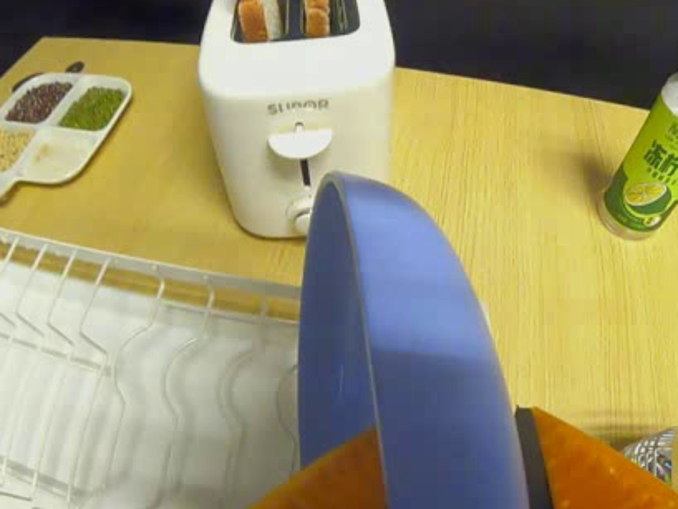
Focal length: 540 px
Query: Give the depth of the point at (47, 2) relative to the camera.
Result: 57.5 centimetres
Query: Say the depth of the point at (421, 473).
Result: 9.1 centimetres
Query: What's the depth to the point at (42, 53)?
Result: 56.5 centimetres
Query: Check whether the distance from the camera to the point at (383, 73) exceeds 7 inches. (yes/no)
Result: yes
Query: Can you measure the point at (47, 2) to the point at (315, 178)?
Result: 54.7 centimetres
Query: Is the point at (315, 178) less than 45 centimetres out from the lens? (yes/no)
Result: yes
